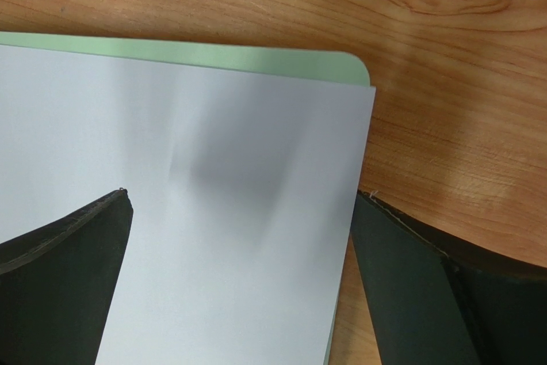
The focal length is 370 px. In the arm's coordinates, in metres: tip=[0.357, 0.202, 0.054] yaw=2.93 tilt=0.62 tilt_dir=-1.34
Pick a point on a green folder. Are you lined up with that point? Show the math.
Green folder: pixel (328, 66)
Going straight down, the gripper lands at: (257, 171)
Error right in the image ≈ 0.030 m
Error up in the image ≈ 0.050 m
Image right, in the arm's axes = (cos(yaw), sin(yaw)) = (cos(2.93), sin(2.93)) = (-0.978, 0.210)
Image up, in the arm's axes = (-sin(yaw), cos(yaw)) = (-0.210, -0.978)
Move = error right × image right + error up × image up = 0.030 × (-0.978, 0.210) + 0.050 × (-0.210, -0.978) = (-0.040, -0.043) m
New position = tip + move = (0.357, 0.202) + (-0.040, -0.043) = (0.317, 0.159) m
Distance to move = √((-0.040)² + (-0.043)²) = 0.059 m
Lined up (within 0.02 m)? 0.059 ≥ 0.02, so no
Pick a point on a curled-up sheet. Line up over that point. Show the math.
Curled-up sheet: pixel (45, 126)
Going straight down, the gripper lands at: (257, 171)
Error right in the image ≈ -0.128 m
Error up in the image ≈ 0.013 m
Image right, in the arm's axes = (cos(yaw), sin(yaw)) = (cos(2.93), sin(2.93)) = (-0.978, 0.210)
Image up, in the arm's axes = (-sin(yaw), cos(yaw)) = (-0.210, -0.978)
Move = error right × image right + error up × image up = -0.128 × (-0.978, 0.210) + 0.013 × (-0.210, -0.978) = (0.122, -0.040) m
New position = tip + move = (0.357, 0.202) + (0.122, -0.040) = (0.479, 0.162) m
Distance to move = √(0.122² + (-0.040)²) = 0.128 m
Lined up to begin with (within 0.02 m)? 0.128 ≥ 0.02, so no
